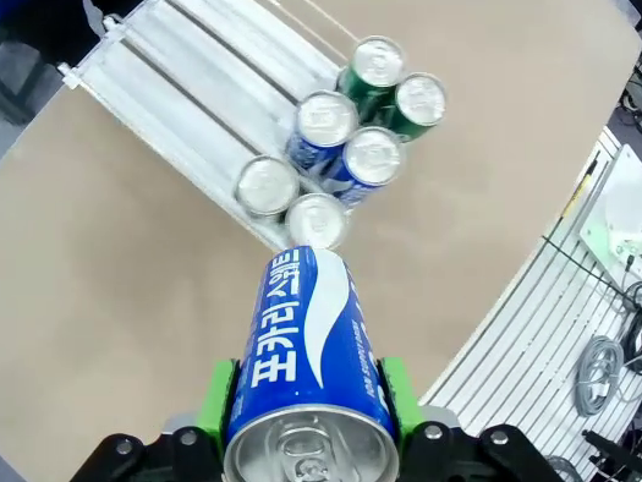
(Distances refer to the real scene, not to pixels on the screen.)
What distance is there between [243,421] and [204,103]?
447mm

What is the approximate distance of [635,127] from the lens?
1.667 metres

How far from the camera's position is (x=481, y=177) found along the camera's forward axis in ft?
1.765

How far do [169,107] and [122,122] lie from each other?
59 millimetres

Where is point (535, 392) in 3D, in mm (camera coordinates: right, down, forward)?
(379, 265, 684)

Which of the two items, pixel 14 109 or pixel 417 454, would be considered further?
pixel 14 109

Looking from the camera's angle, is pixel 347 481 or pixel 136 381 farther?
pixel 136 381

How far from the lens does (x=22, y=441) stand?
1.419 feet

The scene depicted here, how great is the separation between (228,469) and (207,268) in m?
0.392

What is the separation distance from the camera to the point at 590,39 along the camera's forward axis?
58.6 centimetres

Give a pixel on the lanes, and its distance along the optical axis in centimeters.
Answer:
(188, 45), 48.3 centimeters

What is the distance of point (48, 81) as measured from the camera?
50.32 inches

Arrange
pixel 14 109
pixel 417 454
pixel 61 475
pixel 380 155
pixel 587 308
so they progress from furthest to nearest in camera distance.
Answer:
1. pixel 14 109
2. pixel 587 308
3. pixel 61 475
4. pixel 380 155
5. pixel 417 454

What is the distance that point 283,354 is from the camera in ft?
0.407

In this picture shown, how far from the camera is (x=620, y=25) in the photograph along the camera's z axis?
1.981 feet

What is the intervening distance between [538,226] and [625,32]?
1.487 ft

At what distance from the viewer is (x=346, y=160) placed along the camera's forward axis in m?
0.366

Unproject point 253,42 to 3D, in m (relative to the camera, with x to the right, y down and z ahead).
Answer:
(-0.081, -0.242, 0.495)

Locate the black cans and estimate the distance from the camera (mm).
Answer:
[316, 219], 376 mm
